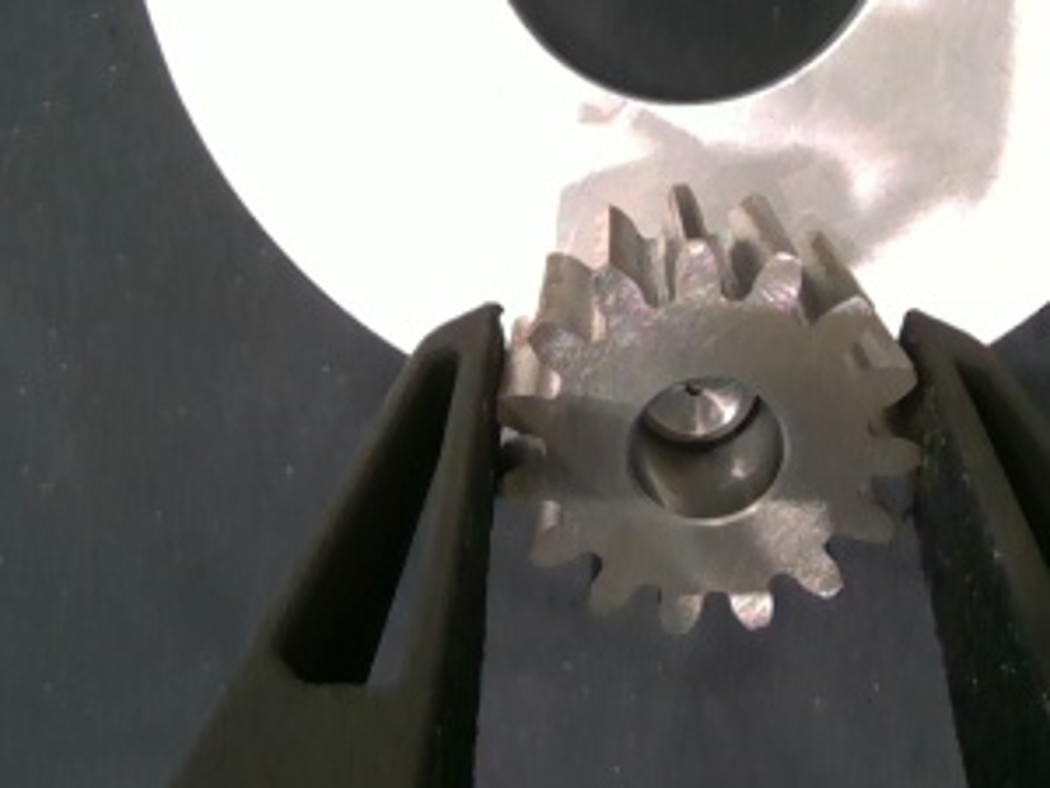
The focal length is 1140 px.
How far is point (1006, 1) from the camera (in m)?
0.137
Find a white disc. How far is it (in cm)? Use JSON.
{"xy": [971, 138], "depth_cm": 14.1}
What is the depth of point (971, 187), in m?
0.143
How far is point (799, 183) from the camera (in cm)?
14.4
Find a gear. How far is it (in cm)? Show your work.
Pixel: (729, 478)
Endpoints: (506, 417), (894, 400)
Size in pixels = sqrt((894 - 506)^2 + (417 - 400)^2) = 388 px
Real size ≈ 3.7 cm
Distance from the camera = focal length * real size / size in pixels = 1140 * 3.7 / 388 = 10.9 cm
